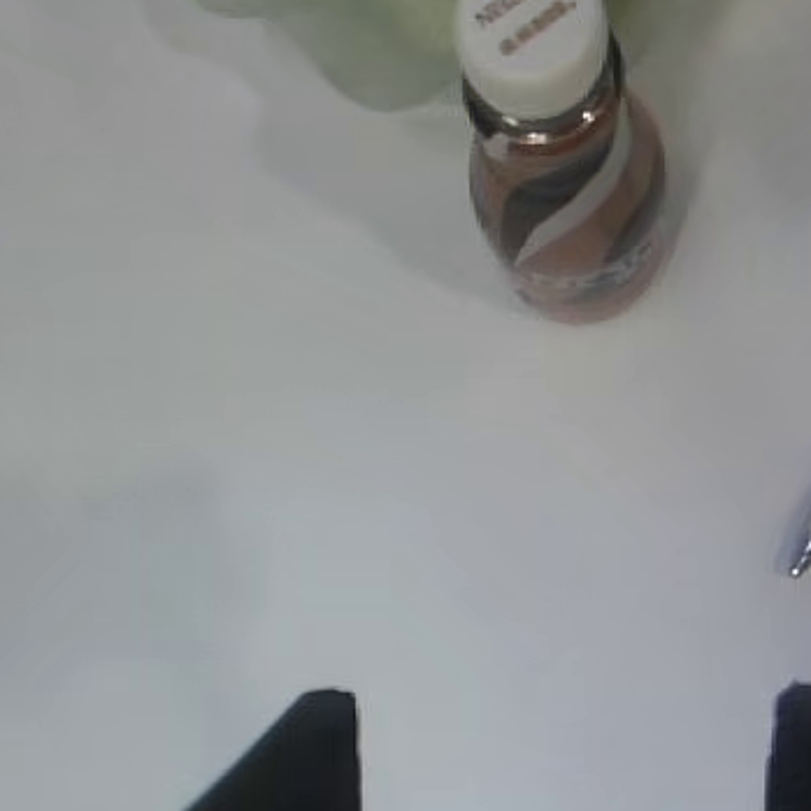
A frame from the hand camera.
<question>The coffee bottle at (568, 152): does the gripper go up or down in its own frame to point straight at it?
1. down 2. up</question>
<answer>2</answer>
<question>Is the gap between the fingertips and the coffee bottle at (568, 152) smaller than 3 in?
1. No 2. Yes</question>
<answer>1</answer>
